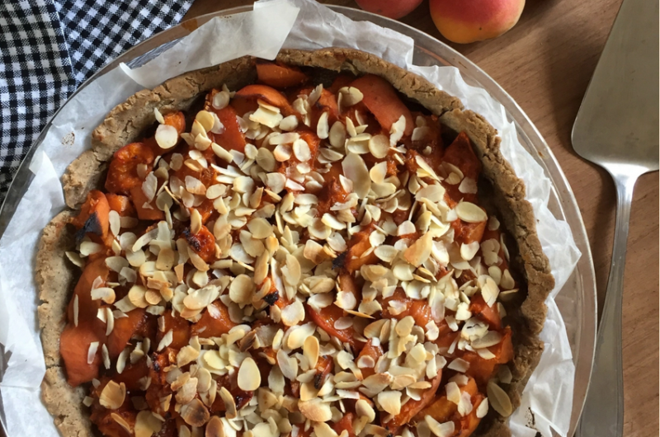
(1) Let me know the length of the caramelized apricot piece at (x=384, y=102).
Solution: Somewhere around 36 mm.
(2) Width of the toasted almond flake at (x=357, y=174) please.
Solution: Around 11 mm, I'd say.
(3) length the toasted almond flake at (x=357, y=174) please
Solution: Probably 21 mm.
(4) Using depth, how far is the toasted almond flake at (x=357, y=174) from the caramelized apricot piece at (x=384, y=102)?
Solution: Estimated: 37 mm.
